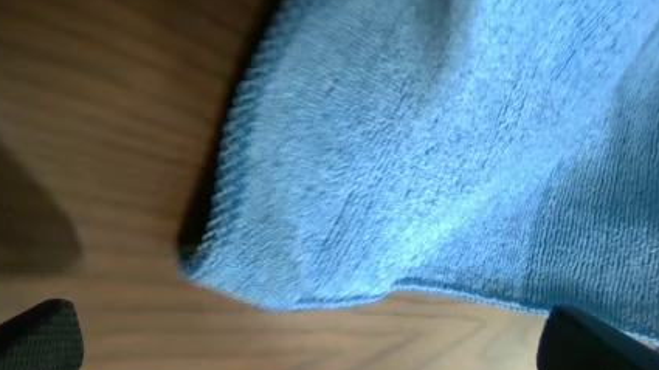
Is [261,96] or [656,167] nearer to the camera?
[261,96]

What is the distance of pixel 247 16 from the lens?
0.098 metres

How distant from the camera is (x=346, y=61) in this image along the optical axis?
11.5cm

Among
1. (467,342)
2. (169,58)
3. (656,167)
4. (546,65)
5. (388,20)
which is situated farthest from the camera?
(467,342)

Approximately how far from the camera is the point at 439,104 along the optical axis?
147mm

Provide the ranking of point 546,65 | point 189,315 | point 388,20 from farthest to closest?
point 546,65 > point 189,315 > point 388,20

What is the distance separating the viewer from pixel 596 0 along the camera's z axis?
17.3 cm

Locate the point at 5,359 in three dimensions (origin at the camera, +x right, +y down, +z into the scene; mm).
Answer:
(-48, 26, 74)

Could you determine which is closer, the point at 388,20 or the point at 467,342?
the point at 388,20

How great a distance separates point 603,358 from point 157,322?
10.2cm

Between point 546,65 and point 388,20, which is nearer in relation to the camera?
point 388,20

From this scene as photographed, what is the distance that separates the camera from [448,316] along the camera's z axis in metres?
0.310

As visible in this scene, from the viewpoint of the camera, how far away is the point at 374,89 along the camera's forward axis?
126 mm

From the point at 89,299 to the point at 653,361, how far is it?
10.7 cm

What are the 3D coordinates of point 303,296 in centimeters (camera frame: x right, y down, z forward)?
(-0.8, 3.2, 15.0)

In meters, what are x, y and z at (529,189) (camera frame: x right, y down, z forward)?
(0.088, 0.002, 0.227)

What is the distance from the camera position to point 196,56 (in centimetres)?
9.5

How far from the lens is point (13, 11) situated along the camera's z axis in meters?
0.070

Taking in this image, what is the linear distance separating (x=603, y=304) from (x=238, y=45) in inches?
8.23

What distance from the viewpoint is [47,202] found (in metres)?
0.092

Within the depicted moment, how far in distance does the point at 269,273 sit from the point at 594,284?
16.6cm

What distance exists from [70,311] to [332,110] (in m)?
0.070

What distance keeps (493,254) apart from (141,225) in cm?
16.7
